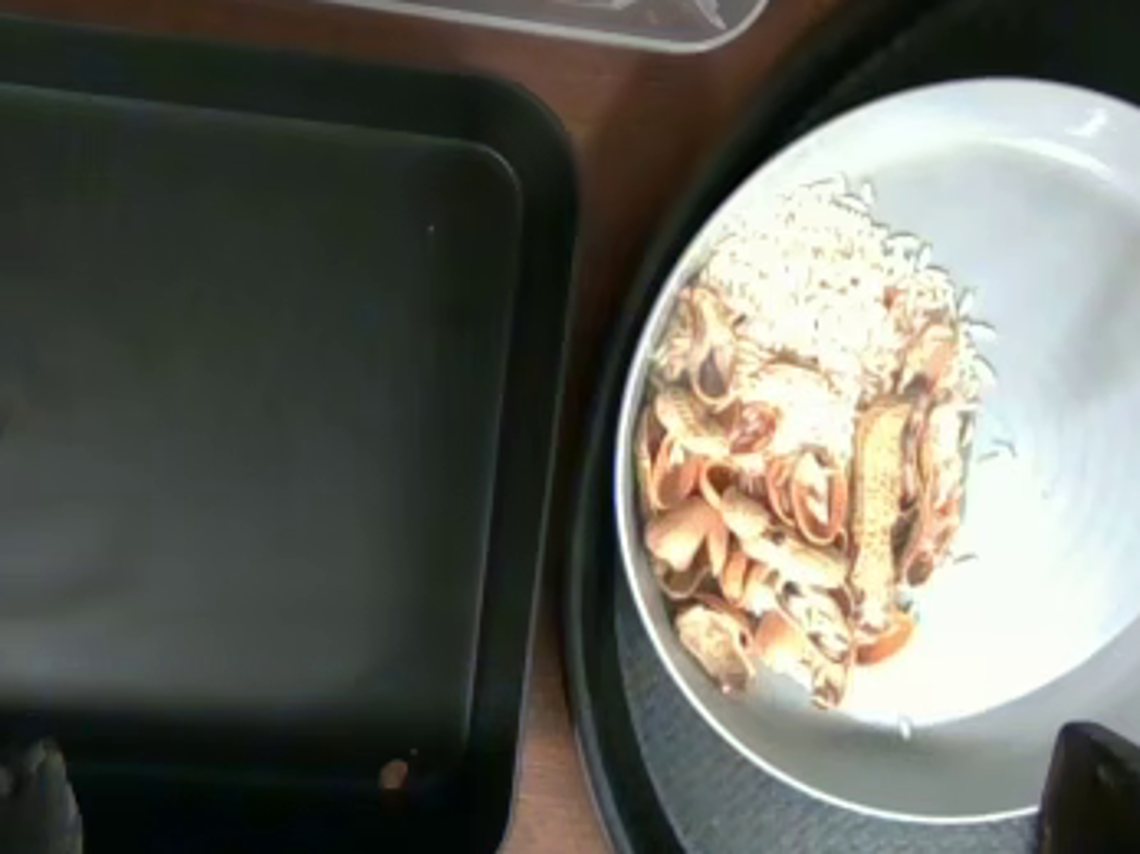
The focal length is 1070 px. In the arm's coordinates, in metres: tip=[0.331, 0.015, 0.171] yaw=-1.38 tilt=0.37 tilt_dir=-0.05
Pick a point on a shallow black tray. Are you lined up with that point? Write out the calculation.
Shallow black tray: pixel (44, 320)
Where the gripper would land: (500, 476)
Error right in the picture ≈ -0.110 m
Error up in the picture ≈ 0.039 m
Picture right, in the arm's axes = (cos(yaw), sin(yaw)) = (cos(-1.38), sin(-1.38)) = (0.190, -0.982)
Picture up, in the arm's axes = (-sin(yaw), cos(yaw)) = (0.982, 0.190)
Move = error right * picture right + error up * picture up = -0.110 * (0.190, -0.982) + 0.039 * (0.982, 0.190) = (0.017, 0.115) m
New position = tip + move = (0.331, 0.015) + (0.017, 0.115) = (0.348, 0.130) m
Distance to move = sqrt(0.017^2 + 0.115^2) = 0.116 m
Lined up (within 0.02 m)? 0.116 >= 0.02, so no
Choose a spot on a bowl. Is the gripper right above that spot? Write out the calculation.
Bowl: pixel (1102, 609)
Where the gripper would land: (500, 476)
Error right in the picture ≈ 0.164 m
Error up in the picture ≈ -0.038 m
Picture right, in the arm's axes = (cos(yaw), sin(yaw)) = (cos(-1.38), sin(-1.38)) = (0.190, -0.982)
Picture up, in the arm's axes = (-sin(yaw), cos(yaw)) = (0.982, 0.190)
Move = error right * picture right + error up * picture up = 0.164 * (0.190, -0.982) + (-0.038) * (0.982, 0.190) = (-0.006, -0.168) m
New position = tip + move = (0.331, 0.015) + (-0.006, -0.168) = (0.325, -0.153) m
Distance to move = sqrt((-0.006)^2 + (-0.168)^2) = 0.168 m
Lined up (within 0.02 m)? 0.168 >= 0.02, so no
